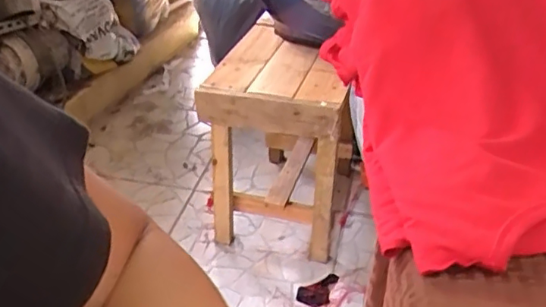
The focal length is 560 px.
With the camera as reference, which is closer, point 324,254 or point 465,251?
point 465,251

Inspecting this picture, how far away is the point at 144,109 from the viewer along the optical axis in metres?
1.90

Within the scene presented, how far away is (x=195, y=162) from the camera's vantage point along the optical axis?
1.68 meters

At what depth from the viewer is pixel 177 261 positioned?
30.0 cm

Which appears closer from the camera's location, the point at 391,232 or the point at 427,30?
the point at 391,232

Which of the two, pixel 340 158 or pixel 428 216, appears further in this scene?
pixel 340 158

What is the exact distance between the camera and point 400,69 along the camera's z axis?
567 millimetres

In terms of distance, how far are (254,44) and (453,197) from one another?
41.00 inches

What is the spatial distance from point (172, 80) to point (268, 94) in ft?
3.55

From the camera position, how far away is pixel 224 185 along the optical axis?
4.364ft

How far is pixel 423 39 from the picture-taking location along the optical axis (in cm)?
55.8

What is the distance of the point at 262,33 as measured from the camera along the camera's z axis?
1421 millimetres

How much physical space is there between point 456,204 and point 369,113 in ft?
0.47

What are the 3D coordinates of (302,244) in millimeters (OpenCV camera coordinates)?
(73, 228, 1419)

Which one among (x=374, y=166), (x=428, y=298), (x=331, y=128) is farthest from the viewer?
(x=331, y=128)

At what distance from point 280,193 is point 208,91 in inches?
12.26

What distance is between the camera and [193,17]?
94.22 inches

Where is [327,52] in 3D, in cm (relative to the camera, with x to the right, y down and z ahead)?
(6.5, -11.8, 66.6)

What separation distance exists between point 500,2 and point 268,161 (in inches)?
47.75

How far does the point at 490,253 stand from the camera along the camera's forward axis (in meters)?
0.41

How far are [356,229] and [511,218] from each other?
3.340 feet

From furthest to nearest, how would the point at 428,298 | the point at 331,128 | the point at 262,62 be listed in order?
the point at 262,62 → the point at 331,128 → the point at 428,298

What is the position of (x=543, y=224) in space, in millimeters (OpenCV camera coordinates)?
(210, 55, 438)
